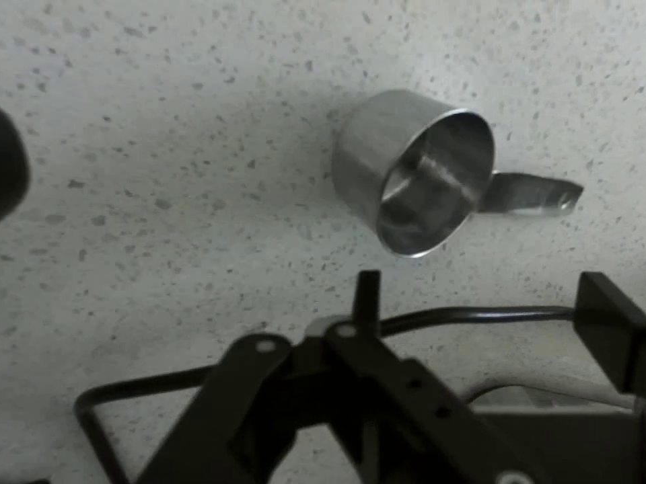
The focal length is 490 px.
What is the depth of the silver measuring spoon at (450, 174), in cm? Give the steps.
True size ≈ 5.8 cm
Edge pixels: (395, 254), (487, 123)
Size in the image = √((487 − 395)² + (254 − 123)²) = 160 px
Depth = focal length × true size ÷ size in the image = 490 × 5.8 ÷ 160 = 17.8 cm
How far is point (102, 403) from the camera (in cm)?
21.6
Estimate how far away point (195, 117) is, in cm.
17.0
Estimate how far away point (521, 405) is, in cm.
28.2
